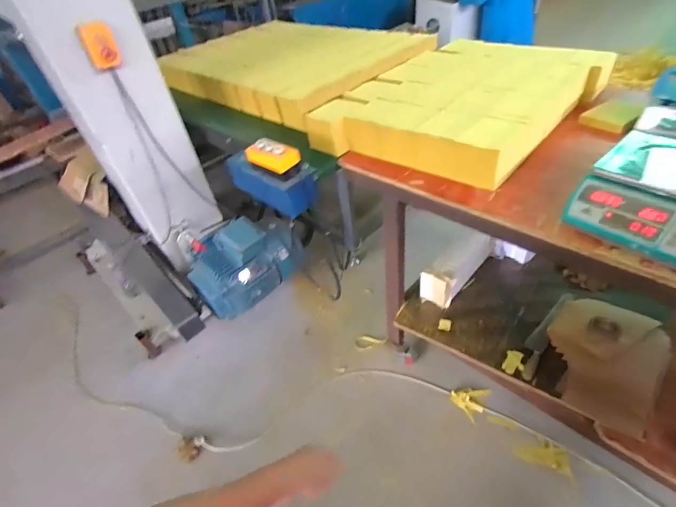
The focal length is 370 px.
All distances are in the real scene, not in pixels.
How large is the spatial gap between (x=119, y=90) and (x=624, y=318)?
170.3cm

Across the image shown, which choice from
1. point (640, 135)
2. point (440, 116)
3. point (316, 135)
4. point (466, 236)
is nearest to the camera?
point (640, 135)

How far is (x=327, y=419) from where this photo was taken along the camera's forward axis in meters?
1.304

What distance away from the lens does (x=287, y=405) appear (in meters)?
1.334

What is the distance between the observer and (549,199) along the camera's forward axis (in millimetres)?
823

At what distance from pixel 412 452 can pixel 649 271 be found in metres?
0.937

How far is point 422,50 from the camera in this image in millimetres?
1452

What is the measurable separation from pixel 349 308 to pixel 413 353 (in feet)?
1.298

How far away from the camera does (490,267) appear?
56.95 inches

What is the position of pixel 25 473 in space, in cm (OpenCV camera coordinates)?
(-129.7, 91.3, 152.6)

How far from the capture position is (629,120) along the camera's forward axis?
0.984 m

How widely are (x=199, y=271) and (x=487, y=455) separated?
1.241 metres

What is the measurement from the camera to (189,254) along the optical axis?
1503 mm

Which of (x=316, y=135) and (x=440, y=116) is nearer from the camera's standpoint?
(x=440, y=116)

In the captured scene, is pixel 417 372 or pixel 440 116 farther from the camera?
pixel 417 372

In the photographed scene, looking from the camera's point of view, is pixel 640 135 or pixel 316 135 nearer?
pixel 640 135

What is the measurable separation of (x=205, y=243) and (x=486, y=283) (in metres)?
1.123

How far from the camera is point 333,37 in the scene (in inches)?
73.45

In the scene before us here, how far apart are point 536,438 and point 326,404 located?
0.736m

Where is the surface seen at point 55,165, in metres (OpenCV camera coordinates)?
(-1.534, -0.479, 1.991)

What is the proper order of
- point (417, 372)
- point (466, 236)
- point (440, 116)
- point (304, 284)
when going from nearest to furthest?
point (440, 116) < point (466, 236) < point (417, 372) < point (304, 284)

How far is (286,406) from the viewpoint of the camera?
4.379ft

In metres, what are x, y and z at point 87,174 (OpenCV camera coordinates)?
(-0.973, -0.308, 1.424)
